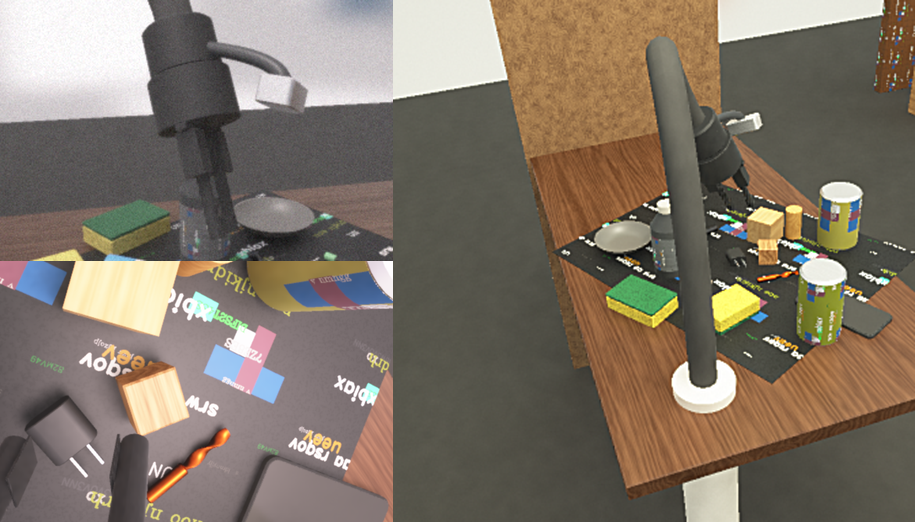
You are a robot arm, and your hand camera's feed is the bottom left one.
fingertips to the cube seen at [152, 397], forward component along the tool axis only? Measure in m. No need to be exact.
about 0.08 m
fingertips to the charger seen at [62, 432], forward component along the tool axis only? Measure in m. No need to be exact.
about 0.07 m
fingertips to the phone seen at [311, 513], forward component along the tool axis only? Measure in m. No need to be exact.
about 0.09 m
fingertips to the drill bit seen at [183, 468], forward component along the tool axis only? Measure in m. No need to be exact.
about 0.08 m
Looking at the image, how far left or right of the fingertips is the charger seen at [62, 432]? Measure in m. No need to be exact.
0.03 m to the left
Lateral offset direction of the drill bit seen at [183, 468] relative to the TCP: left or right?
right
